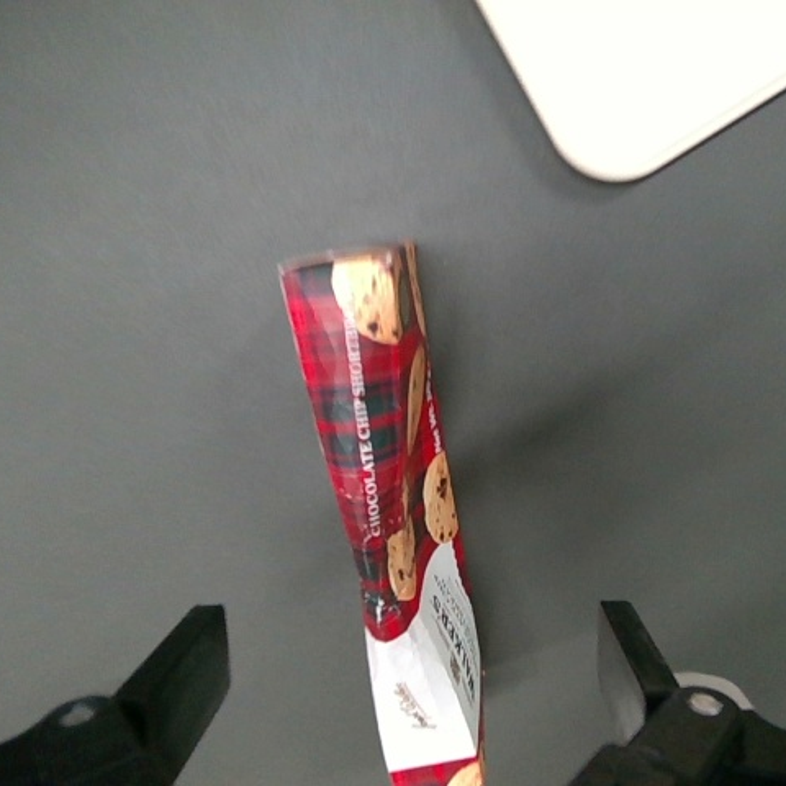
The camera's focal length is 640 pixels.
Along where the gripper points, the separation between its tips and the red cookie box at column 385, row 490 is 7.3 centimeters.
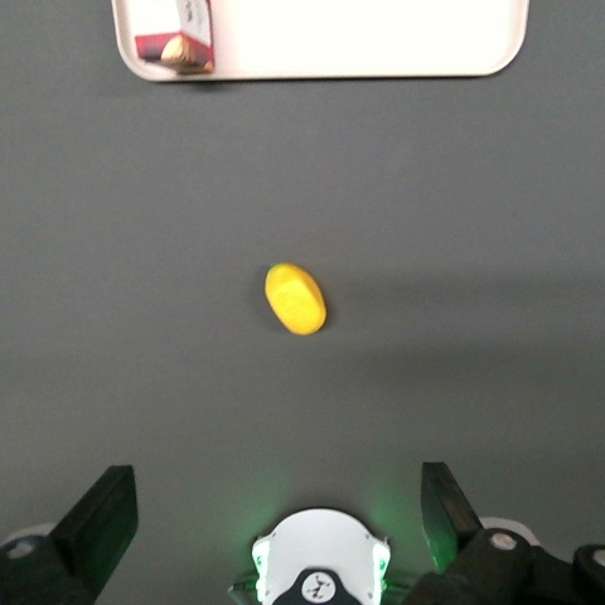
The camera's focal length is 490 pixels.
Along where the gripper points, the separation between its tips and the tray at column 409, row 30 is 33.7 centimeters.
